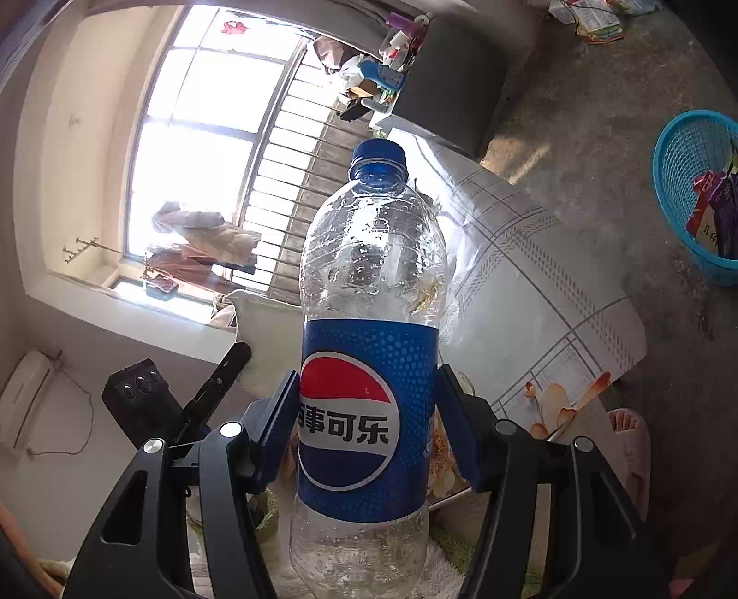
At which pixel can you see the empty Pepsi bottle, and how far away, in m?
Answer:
[369, 369], 0.09 meters
